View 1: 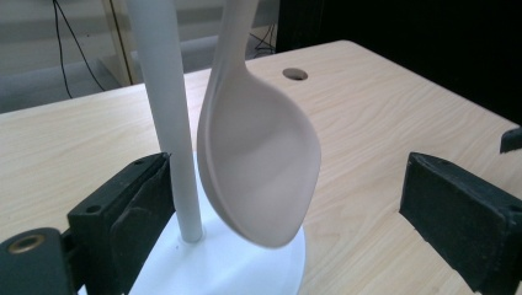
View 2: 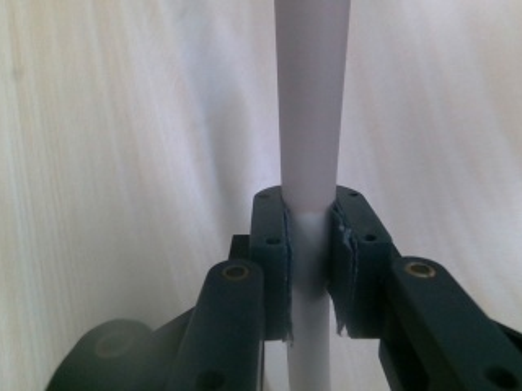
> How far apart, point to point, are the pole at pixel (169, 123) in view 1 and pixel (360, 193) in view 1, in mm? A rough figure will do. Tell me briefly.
Roughly 241 millimeters.
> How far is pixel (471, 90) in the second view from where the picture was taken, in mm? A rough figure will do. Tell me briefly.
Roughly 200 millimeters.
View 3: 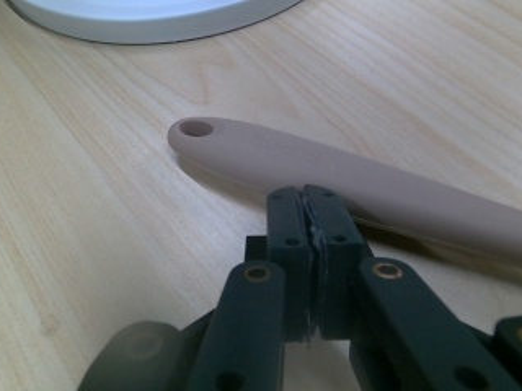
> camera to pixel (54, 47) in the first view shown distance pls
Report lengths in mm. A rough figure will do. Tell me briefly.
1030 millimeters from the camera.
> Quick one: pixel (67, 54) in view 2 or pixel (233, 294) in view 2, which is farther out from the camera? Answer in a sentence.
That's pixel (67, 54) in view 2.
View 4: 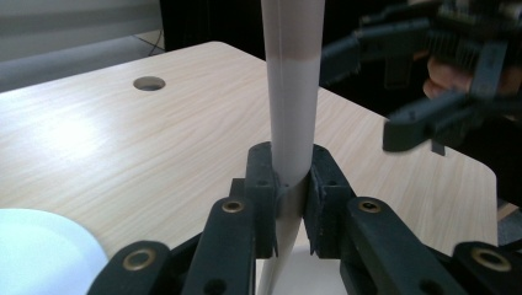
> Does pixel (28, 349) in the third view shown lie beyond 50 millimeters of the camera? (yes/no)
Yes
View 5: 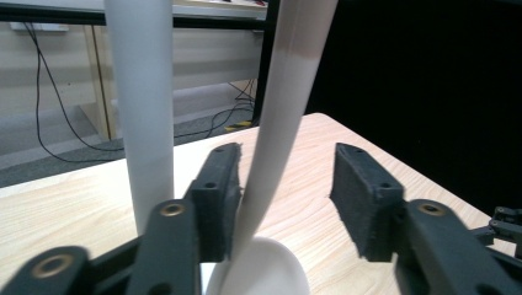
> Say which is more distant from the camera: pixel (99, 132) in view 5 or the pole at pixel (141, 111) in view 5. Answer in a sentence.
Pixel (99, 132) in view 5 sits farther back.
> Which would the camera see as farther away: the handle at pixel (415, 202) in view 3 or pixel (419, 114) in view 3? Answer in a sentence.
The farther one is pixel (419, 114) in view 3.
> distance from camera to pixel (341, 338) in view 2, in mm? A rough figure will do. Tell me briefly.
About 163 millimeters from the camera.
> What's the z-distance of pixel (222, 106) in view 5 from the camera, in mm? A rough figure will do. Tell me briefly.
Somewhere near 1930 millimeters.
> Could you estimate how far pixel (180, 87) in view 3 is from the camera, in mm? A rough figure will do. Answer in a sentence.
The depth is 145 millimeters.
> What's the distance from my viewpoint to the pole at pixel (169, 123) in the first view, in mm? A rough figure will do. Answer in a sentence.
It's 145 millimeters away.
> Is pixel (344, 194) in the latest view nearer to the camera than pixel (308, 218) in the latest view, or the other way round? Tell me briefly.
Pixel (344, 194) in the latest view.
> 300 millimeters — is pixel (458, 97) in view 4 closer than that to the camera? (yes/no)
Yes
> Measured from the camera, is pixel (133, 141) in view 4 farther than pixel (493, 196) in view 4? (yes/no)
No
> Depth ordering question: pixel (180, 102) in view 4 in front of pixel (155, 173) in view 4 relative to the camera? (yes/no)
No
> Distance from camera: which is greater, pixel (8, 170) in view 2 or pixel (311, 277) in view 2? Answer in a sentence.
Pixel (8, 170) in view 2 is more distant.
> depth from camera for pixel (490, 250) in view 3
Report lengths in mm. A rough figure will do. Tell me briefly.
84 millimeters from the camera.
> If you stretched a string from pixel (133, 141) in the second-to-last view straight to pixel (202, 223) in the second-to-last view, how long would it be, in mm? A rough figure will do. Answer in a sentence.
I'd say 144 millimeters.
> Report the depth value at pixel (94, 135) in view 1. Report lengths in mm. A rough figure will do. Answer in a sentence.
Its depth is about 325 millimeters.
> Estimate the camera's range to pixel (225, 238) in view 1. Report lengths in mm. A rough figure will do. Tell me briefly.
Approximately 238 millimeters.
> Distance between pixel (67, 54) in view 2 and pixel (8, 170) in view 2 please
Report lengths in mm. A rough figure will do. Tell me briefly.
61 millimeters
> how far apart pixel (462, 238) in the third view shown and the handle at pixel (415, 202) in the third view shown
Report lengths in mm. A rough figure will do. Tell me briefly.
Close to 14 millimeters.
